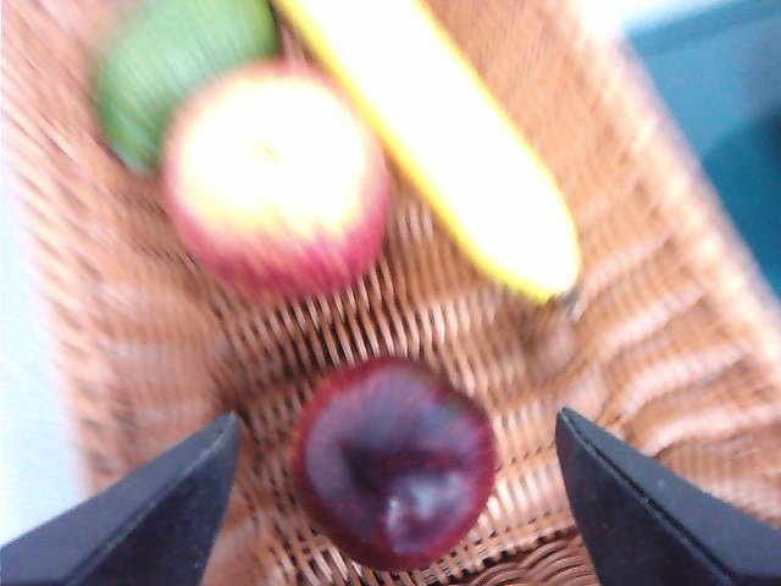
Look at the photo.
[INFO] the red-orange apple located at x=277, y=183 gripper-relative location (millimeters; use signs: + is right and up and forward): (-36, 45, 56)
[INFO] lateral correction for the basket located at x=663, y=350: right
[INFO] tool-frame move to the glossy dark maroon plum located at x=394, y=454 (millimeters; use signs: + is right and up and forward): (-2, -20, 17)
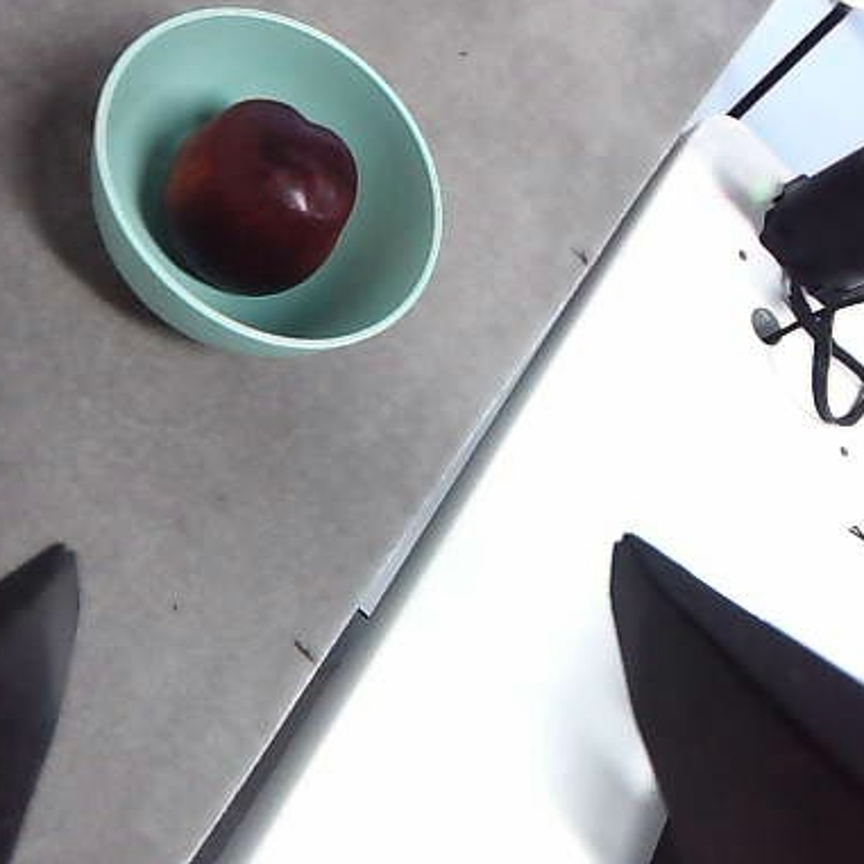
[INFO] the bowl located at x=202, y=60 gripper-relative location (millimeters; use signs: + is right and up and forward): (-51, 31, 257)
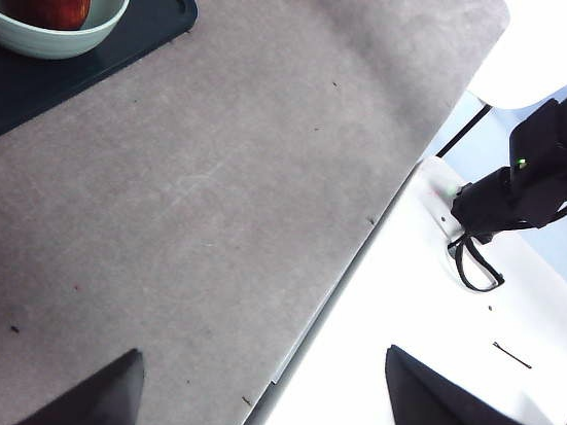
[INFO] the bowl located at x=28, y=40 gripper-relative location (millimeters; use signs: + is right and up and forward): (-154, 90, 225)
